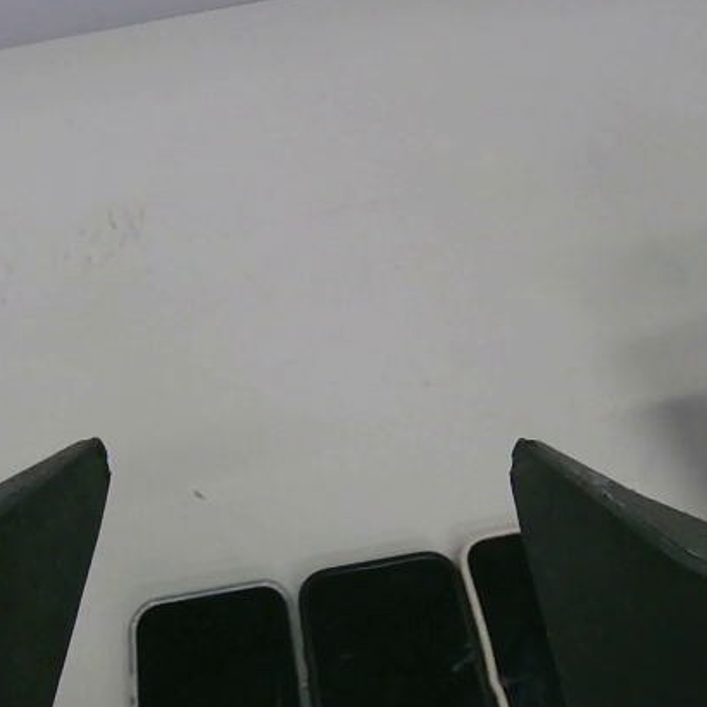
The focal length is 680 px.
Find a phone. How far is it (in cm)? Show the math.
Location: (402, 699)
Edges: (309, 686), (482, 663)
Span in the image = √((482 - 309)² + (686 - 663)²) = 175 px
True span ≈ 7.4 cm
Distance from the camera = focal length × true span / span in the image = 680 × 7.4 / 175 = 28.8 cm
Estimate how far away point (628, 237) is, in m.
0.418
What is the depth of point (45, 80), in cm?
53.3
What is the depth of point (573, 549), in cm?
11.4
